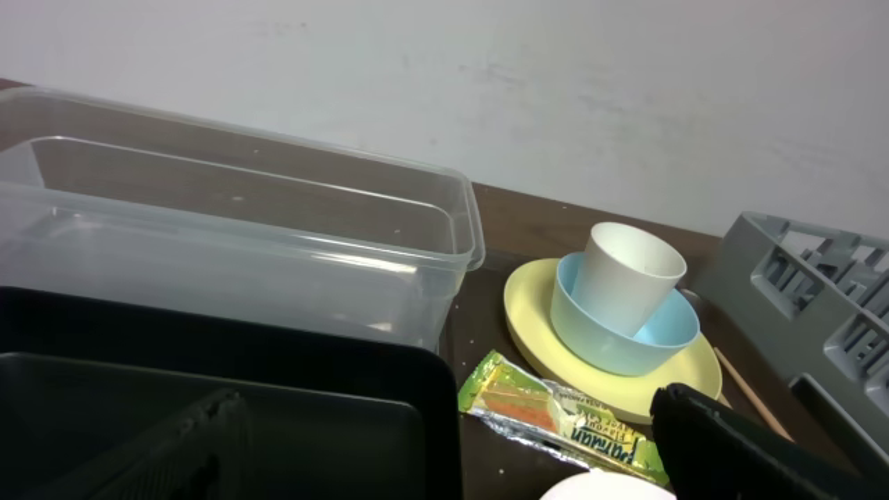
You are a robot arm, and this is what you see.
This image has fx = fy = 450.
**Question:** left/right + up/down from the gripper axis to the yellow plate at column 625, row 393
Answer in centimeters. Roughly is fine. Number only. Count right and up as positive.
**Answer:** (13, -17)

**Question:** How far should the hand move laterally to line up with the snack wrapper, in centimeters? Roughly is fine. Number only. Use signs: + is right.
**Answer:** 6

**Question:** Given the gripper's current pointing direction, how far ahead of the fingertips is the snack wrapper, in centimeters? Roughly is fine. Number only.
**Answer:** 15

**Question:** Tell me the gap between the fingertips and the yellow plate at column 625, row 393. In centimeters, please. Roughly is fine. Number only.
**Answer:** 29

